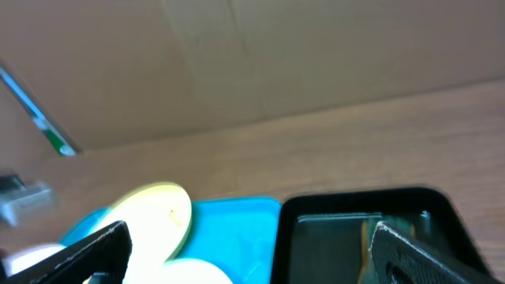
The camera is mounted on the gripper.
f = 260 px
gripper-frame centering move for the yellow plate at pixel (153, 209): Left 17.6 cm, down 23.2 cm.
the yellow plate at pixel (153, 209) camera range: 45.9 cm.
